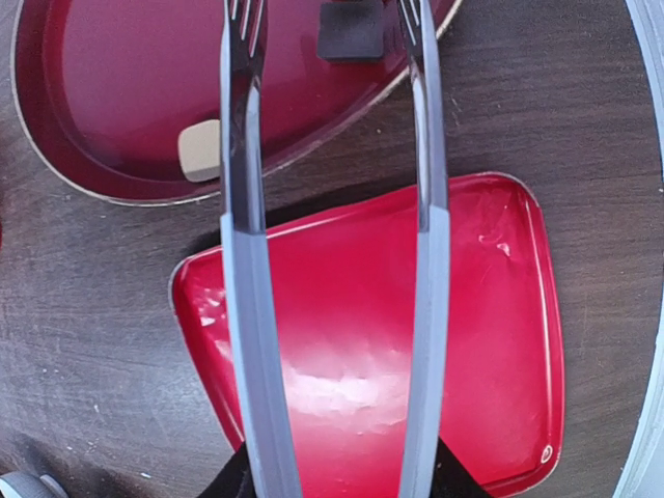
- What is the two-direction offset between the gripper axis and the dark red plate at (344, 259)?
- right by 0.2 centimetres, then up by 1.7 centimetres
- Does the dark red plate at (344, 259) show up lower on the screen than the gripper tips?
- no
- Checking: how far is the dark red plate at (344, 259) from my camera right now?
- 16.0 centimetres
